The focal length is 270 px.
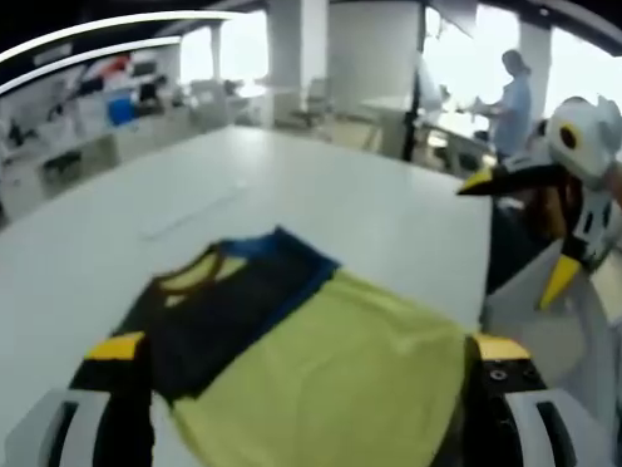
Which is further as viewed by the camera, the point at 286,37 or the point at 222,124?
the point at 286,37

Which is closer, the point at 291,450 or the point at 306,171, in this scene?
the point at 291,450

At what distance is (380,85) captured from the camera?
12.869 ft

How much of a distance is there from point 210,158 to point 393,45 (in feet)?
13.871

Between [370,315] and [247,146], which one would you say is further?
[247,146]

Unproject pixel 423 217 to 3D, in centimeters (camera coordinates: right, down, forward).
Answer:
(25.0, -3.4, 55.9)

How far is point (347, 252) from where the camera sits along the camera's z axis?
45.7cm

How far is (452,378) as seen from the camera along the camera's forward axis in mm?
255

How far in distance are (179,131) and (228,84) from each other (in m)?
1.054

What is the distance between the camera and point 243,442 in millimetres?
197

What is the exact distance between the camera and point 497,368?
0.219 ft

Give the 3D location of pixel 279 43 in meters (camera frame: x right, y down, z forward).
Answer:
(-0.524, -3.206, 3.674)

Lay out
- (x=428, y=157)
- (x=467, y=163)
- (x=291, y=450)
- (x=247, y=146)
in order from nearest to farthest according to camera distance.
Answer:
(x=291, y=450), (x=247, y=146), (x=467, y=163), (x=428, y=157)

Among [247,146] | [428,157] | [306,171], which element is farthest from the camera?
[428,157]

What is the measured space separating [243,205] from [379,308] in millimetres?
376

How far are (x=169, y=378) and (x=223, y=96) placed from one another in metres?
2.334

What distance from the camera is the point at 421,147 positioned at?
261.2 cm

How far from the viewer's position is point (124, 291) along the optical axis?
1.151 feet

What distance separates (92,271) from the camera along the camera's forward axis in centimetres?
37.6

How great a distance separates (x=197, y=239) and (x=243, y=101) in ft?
8.070

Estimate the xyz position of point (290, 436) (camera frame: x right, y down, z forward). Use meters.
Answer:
(-0.019, 0.202, 0.210)

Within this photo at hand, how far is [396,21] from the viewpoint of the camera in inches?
126.63

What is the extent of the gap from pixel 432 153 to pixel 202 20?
5050 mm
